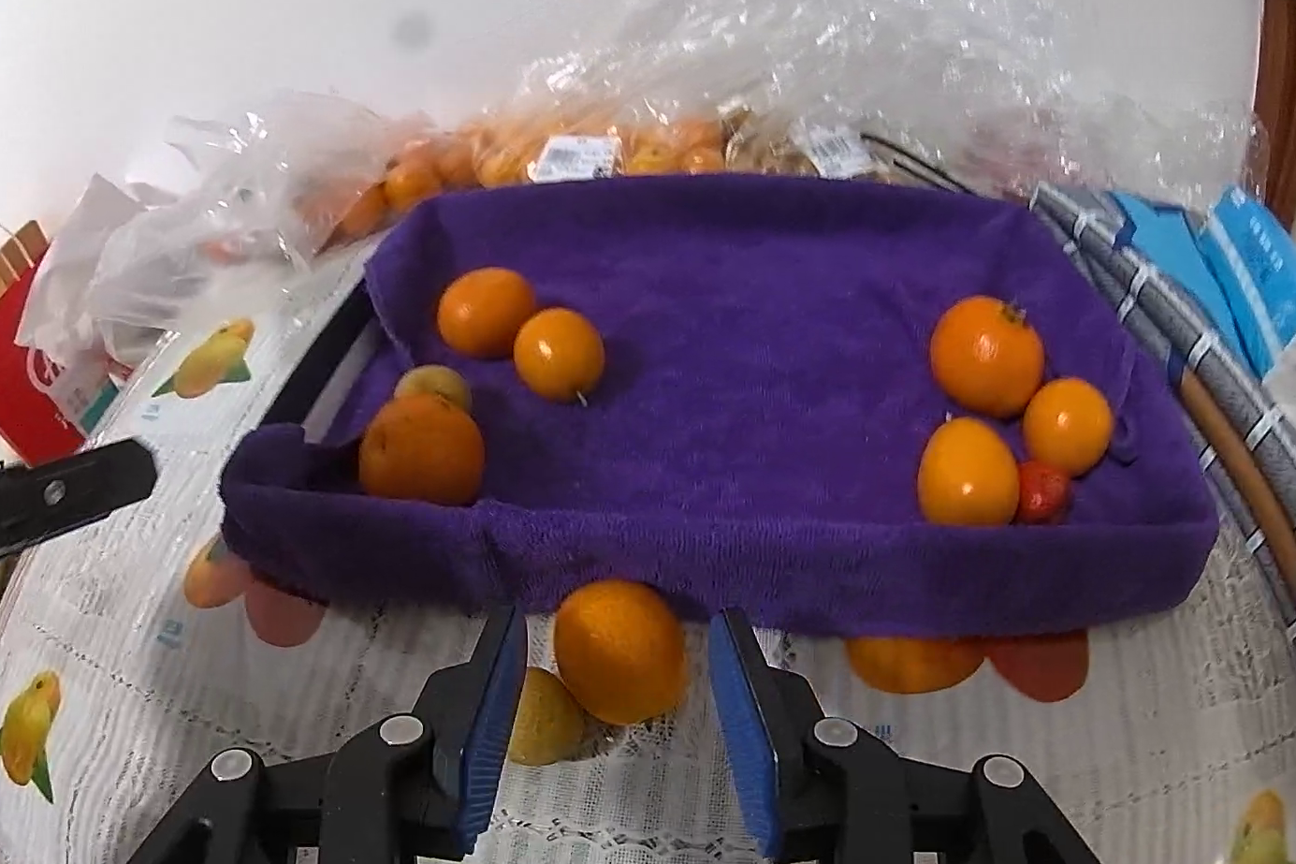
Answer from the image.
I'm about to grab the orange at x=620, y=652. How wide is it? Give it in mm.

About 31 millimeters.

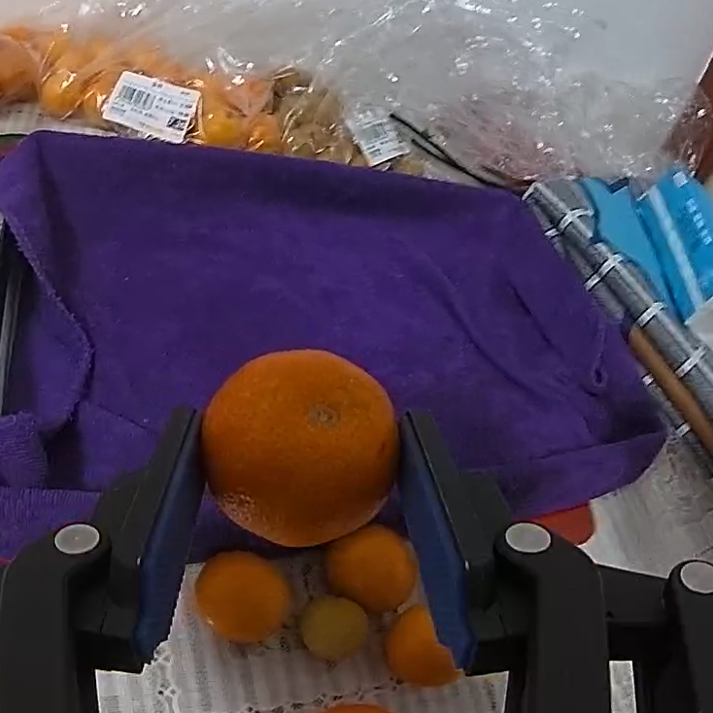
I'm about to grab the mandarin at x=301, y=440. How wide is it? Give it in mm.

About 36 millimeters.

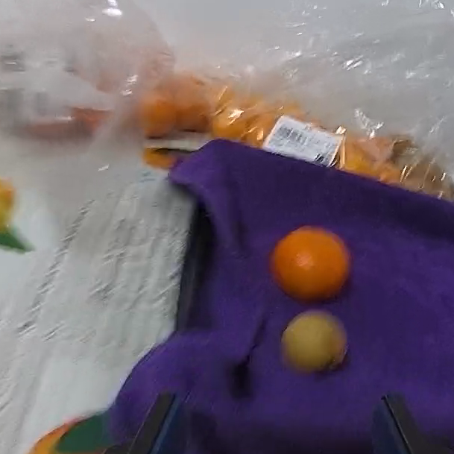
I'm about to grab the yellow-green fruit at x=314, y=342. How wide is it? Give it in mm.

About 28 millimeters.

